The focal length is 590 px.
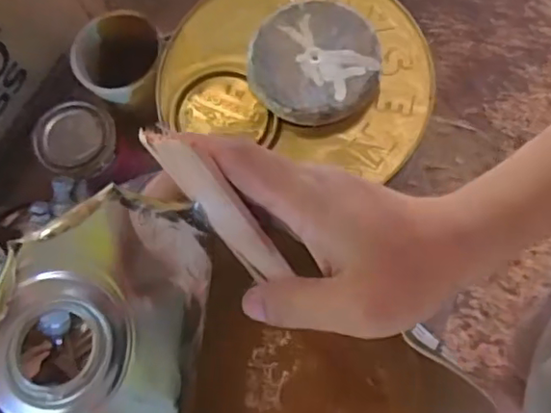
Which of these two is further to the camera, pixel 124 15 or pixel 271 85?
pixel 124 15

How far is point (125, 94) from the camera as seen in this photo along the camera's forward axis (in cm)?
50.1

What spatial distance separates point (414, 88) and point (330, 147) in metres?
0.064

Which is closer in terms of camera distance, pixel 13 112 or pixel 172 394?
pixel 172 394

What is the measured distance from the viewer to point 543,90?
138.7 cm

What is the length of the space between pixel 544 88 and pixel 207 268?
127.7 centimetres

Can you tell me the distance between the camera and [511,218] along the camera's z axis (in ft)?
0.915

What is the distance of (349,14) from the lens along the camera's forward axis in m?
0.360

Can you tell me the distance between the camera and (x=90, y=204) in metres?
0.257

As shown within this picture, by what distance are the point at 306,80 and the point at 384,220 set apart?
120mm

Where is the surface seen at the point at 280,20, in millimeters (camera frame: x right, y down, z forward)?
(3, -112, 359)

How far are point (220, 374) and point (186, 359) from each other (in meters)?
0.280

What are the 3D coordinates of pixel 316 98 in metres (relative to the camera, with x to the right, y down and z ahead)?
(0.024, -0.062, 0.343)

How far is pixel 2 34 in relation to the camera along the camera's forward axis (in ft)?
1.479

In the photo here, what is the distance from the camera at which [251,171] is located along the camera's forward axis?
269 mm

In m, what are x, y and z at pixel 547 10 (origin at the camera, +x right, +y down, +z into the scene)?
(0.670, -0.483, 1.472)

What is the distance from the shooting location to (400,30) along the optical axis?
14.37 inches

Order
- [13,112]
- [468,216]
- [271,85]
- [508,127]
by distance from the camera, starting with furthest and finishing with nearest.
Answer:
[508,127] > [13,112] > [271,85] > [468,216]

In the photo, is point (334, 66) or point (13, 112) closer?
point (334, 66)

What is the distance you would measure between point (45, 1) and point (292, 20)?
24.7cm

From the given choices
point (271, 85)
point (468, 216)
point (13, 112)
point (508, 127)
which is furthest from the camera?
point (508, 127)

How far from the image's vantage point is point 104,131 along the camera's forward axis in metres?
0.500

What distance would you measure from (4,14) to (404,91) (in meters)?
0.304
